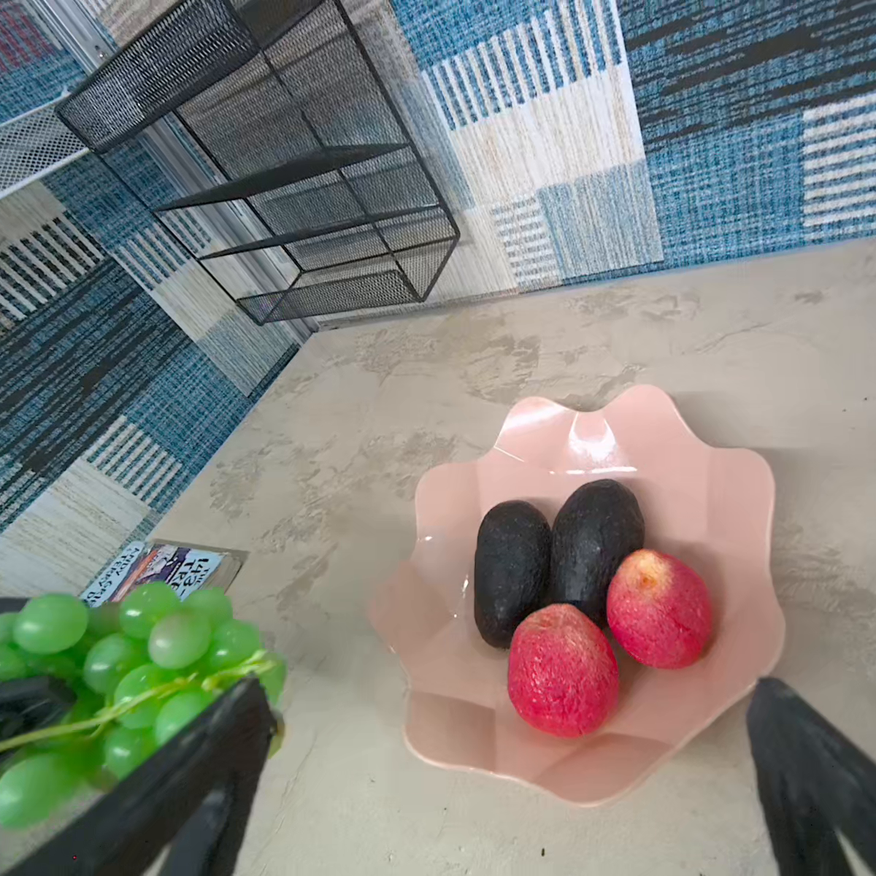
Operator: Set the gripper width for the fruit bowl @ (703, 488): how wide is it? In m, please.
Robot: 0.241 metres.
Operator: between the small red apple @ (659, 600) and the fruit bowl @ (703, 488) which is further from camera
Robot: The fruit bowl.
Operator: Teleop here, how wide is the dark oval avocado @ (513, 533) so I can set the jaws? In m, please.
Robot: 0.047 metres.
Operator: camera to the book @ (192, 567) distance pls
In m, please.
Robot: 0.510 metres.
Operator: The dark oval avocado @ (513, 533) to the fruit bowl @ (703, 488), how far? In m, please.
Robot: 0.124 metres.
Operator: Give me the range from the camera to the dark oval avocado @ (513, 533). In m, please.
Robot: 0.323 metres.
